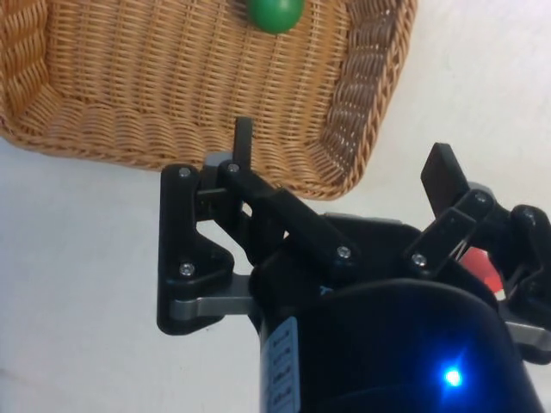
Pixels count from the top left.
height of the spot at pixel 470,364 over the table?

15 inches.

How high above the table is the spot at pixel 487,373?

15 inches.

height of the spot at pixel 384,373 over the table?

15 inches.

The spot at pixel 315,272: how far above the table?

14 inches.

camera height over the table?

18 inches.

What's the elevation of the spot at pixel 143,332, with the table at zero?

0 inches.

